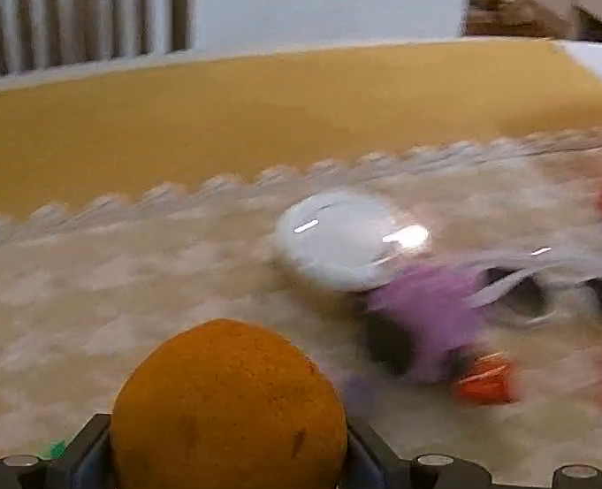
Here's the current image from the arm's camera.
For the spot at pixel (127, 77) versus the spot at pixel (491, 3), closer to the camera is the spot at pixel (127, 77).
For the spot at pixel (223, 78) versus the spot at pixel (88, 3), closer to the camera is the spot at pixel (223, 78).
For the spot at pixel (6, 180) versus the spot at pixel (419, 329), closer to the camera is the spot at pixel (419, 329).
Measured from the camera, the spot at pixel (226, 347) is 5 inches away.
